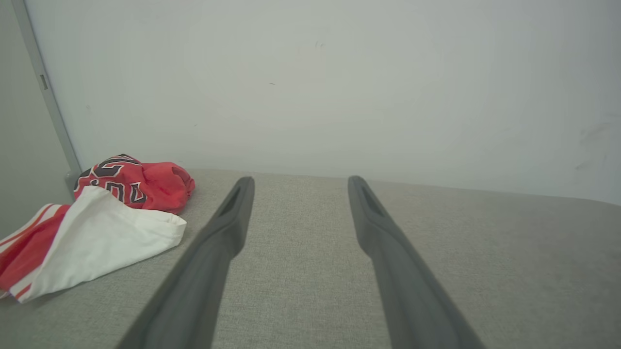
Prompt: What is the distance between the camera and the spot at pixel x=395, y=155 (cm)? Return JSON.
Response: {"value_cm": 64.0}

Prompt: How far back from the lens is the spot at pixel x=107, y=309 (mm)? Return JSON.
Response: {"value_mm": 220}

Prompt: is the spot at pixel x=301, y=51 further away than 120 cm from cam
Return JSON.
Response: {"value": false}

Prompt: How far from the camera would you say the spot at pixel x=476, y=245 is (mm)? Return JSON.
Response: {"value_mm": 317}

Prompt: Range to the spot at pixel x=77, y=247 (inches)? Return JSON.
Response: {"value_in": 9.8}

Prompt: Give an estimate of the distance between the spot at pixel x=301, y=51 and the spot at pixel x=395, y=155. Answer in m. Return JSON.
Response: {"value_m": 0.360}

